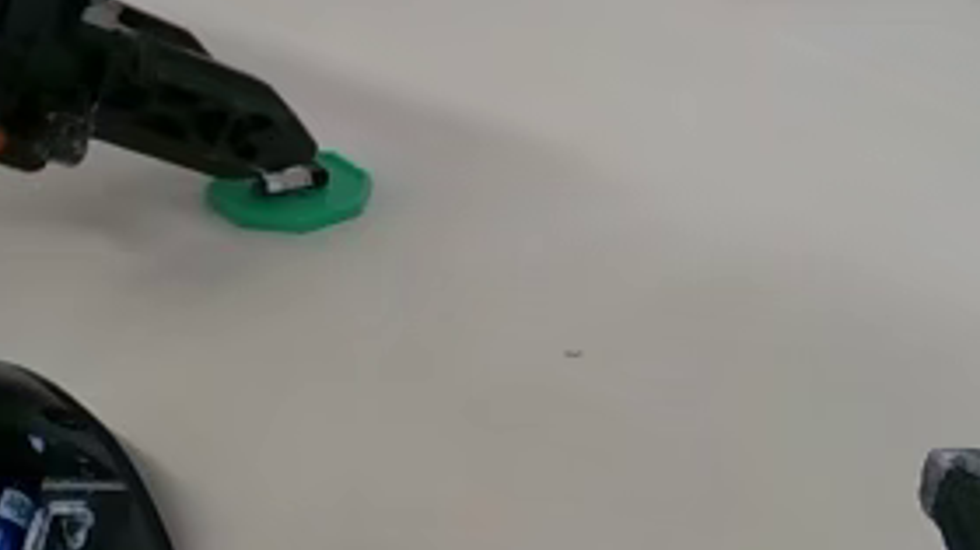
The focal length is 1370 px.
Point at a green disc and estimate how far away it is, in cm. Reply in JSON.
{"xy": [274, 211], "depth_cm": 37.9}
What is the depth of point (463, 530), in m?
0.272
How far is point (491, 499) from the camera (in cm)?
28.0
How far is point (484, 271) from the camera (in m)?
0.357
